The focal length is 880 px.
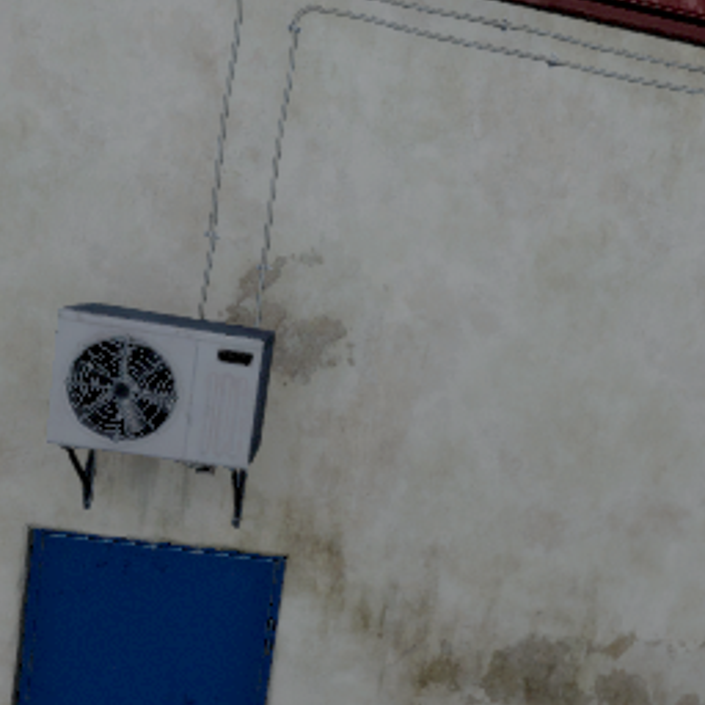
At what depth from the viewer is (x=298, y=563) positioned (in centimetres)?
419

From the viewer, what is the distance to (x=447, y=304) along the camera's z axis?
401cm

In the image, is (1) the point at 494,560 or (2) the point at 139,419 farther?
(1) the point at 494,560

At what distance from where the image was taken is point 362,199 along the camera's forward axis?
3.98 metres

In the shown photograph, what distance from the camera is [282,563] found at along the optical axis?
4.28 meters

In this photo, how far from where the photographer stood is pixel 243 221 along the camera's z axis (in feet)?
13.2

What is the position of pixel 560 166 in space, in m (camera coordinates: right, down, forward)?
(0.95, -0.83, 3.92)

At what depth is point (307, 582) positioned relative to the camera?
13.8 feet

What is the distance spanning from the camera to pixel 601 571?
4.13m

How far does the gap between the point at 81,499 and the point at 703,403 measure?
2904mm

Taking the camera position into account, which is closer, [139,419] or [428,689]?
[139,419]

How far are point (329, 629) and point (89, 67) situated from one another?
8.77 ft

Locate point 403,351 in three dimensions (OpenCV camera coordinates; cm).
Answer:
(26, 0, 405)

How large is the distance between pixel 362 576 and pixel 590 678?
127 cm

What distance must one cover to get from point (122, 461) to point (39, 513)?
435 millimetres

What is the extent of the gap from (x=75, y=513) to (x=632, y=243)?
2801mm

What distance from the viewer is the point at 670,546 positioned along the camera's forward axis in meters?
4.09

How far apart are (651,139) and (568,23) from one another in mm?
617

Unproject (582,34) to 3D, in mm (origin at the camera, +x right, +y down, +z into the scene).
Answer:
(1027, -1392, 3847)

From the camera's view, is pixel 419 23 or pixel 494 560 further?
pixel 494 560

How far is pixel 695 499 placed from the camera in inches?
160
